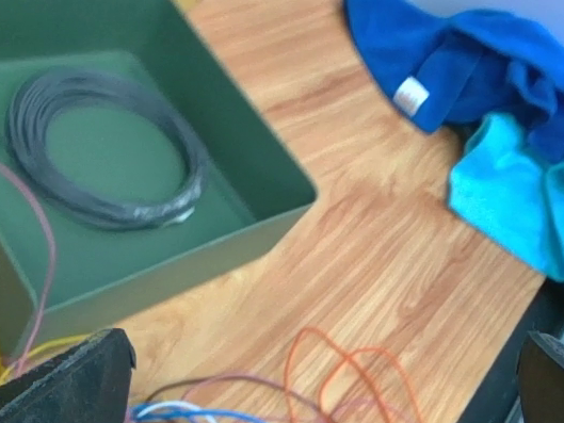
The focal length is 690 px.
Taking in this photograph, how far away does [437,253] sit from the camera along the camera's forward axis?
1.809 ft

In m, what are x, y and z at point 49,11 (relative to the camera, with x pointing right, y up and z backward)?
(-0.135, 0.116, -0.423)

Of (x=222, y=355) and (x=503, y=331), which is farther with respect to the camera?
(x=503, y=331)

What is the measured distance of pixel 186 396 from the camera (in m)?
0.359

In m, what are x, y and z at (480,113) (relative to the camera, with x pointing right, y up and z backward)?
(0.188, 0.092, -0.653)

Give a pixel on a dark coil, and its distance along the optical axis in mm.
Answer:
[99,148], 433 mm

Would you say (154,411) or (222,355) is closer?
(154,411)

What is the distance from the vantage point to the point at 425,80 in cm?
65.8

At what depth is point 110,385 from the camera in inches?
5.37

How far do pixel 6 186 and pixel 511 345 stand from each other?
1.257 feet

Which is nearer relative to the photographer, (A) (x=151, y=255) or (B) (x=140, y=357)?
(B) (x=140, y=357)

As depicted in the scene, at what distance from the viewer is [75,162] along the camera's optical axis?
1.368 feet

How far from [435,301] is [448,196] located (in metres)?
0.130

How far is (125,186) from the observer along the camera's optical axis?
42.6 cm

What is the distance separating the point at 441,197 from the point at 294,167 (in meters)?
0.220

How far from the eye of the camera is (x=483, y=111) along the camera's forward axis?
25.61 inches

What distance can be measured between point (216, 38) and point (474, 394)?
1.121 feet

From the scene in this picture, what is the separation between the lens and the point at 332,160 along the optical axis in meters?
0.554
